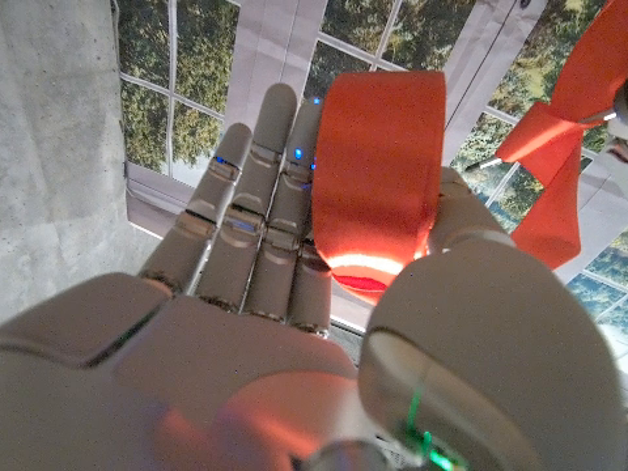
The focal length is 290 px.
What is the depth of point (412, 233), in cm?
9.3
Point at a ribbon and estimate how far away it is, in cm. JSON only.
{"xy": [378, 157], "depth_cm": 9.4}
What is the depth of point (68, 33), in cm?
59.2
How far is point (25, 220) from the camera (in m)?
0.639
